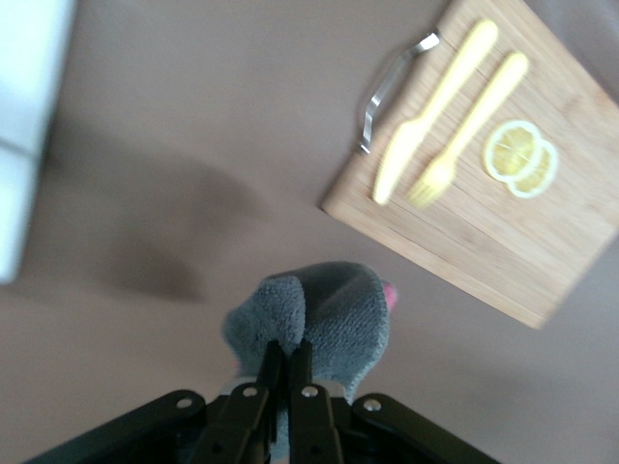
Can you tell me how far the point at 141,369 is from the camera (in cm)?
36.3

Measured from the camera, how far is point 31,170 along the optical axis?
0.911 ft

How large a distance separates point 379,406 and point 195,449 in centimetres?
5.2

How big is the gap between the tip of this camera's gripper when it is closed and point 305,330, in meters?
0.02

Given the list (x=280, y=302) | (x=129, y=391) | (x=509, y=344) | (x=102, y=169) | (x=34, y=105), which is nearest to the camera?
(x=280, y=302)

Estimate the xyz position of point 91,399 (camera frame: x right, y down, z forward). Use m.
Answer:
(-0.216, 0.160, 0.362)

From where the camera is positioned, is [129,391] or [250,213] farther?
[129,391]

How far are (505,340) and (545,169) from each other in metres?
0.22

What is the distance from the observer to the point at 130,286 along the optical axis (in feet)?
1.08

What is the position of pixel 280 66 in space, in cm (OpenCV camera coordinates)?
(-2.6, -13.5, 29.6)

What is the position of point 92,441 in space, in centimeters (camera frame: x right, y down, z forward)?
(-5.7, 5.3, 9.5)

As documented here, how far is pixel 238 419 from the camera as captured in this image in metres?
0.10

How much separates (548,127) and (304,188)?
24.6cm

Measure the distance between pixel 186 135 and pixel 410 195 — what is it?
203mm

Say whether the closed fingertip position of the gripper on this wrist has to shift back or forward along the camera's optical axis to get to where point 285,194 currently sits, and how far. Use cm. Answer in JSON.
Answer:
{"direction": "forward", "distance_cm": 17.1}

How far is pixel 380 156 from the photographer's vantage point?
329 millimetres

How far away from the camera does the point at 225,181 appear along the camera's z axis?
318 millimetres

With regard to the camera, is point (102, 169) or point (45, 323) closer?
point (102, 169)

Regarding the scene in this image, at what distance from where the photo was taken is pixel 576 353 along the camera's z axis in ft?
1.70

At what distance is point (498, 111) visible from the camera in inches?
13.37

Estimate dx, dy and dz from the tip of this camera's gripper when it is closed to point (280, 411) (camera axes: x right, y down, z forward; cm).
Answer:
(-0.2, 0.4, -2.3)

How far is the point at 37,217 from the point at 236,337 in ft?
0.76

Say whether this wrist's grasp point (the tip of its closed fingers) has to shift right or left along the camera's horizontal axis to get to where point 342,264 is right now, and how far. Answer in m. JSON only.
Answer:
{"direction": "right", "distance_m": 0.026}

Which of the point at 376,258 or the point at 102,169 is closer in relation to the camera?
the point at 102,169

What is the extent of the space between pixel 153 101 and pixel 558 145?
1.236 ft

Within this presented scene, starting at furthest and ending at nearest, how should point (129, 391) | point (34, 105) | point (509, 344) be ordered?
point (509, 344) → point (129, 391) → point (34, 105)

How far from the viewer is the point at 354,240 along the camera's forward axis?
1.210ft
